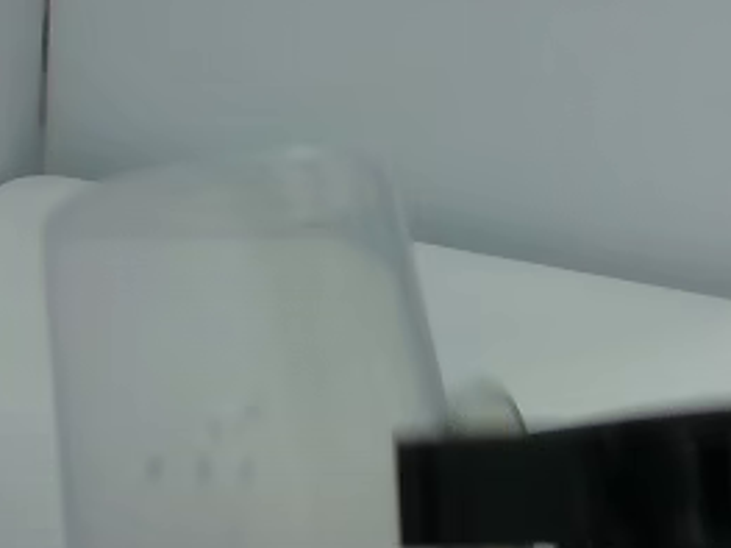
Compute the norm of the vector from the point at column 526, row 221 to the point at column 51, row 187. (Unit: centimetres)
24.9cm
What is the depth value of the point at column 518, row 37? (Unit: centimetres)
84.6cm
What is the Euclidean distance between the point at column 518, row 37 and the point at column 640, row 538? (Unit: centimetres)
56.5cm
Report the depth value at the point at column 81, row 182. (Unit: centimetres)
91.6cm
